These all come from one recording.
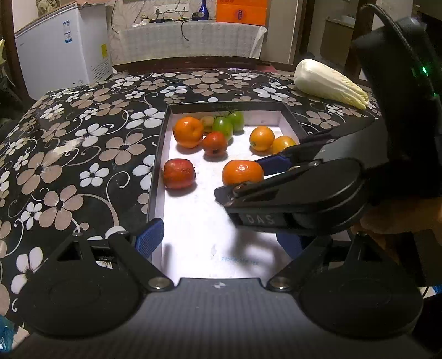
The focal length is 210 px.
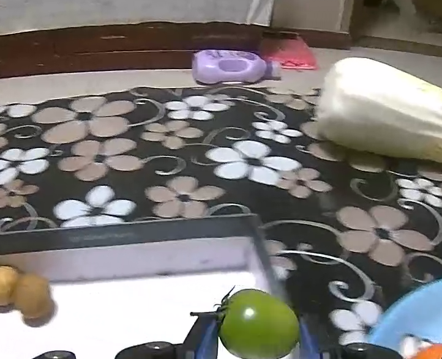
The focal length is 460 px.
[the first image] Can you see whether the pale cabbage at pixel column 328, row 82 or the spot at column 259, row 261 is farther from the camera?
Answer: the pale cabbage at pixel column 328, row 82
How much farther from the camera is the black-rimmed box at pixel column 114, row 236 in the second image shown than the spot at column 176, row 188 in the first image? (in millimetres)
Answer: 44 mm
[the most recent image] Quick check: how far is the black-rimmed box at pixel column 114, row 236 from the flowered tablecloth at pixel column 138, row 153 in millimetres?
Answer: 154 mm
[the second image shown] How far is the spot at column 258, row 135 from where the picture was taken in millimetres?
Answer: 435 mm
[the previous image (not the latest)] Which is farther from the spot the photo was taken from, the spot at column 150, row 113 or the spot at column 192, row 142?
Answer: the spot at column 150, row 113
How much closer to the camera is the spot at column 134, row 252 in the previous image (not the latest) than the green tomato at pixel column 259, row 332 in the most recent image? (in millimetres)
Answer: 70 mm
